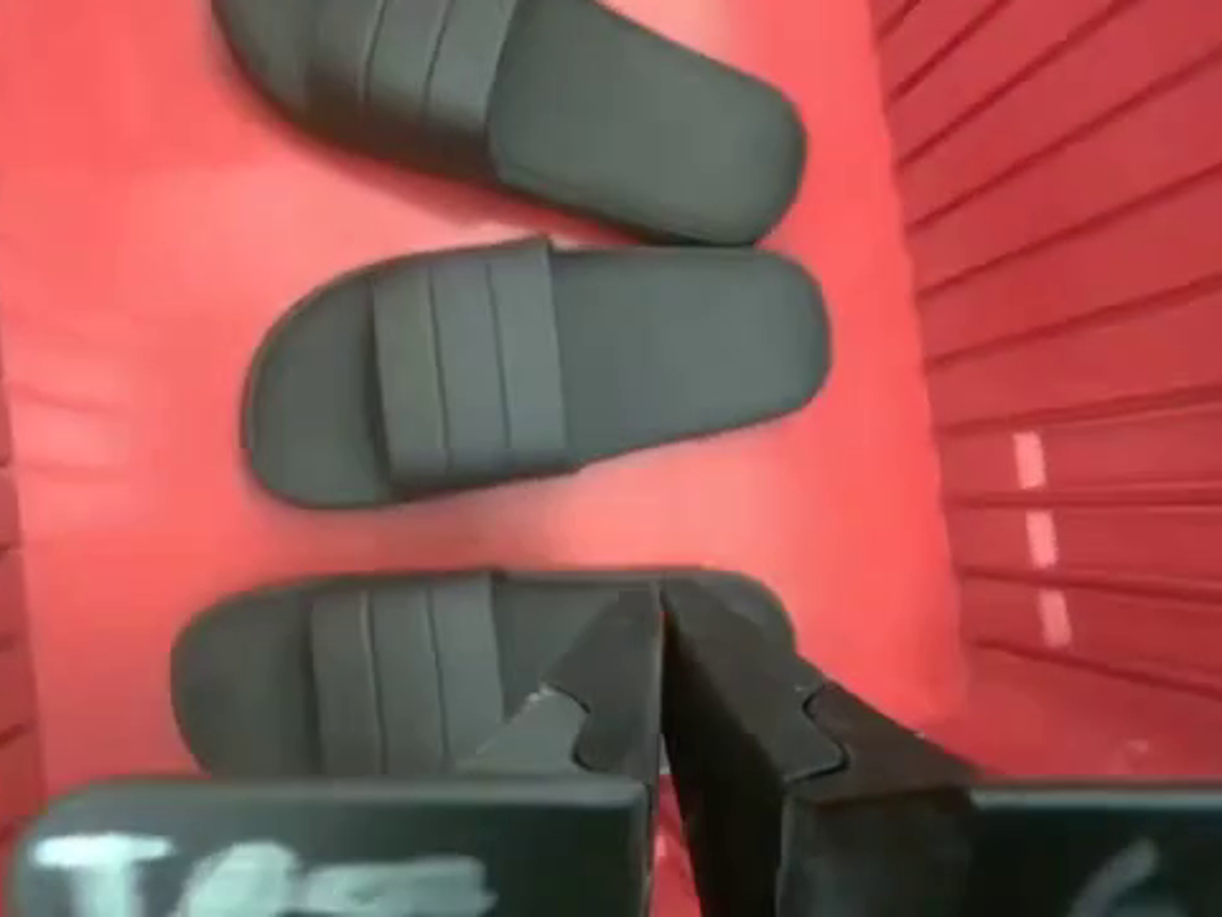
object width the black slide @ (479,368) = 8 cm
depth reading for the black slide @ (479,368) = 29 cm
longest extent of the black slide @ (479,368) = 24 cm
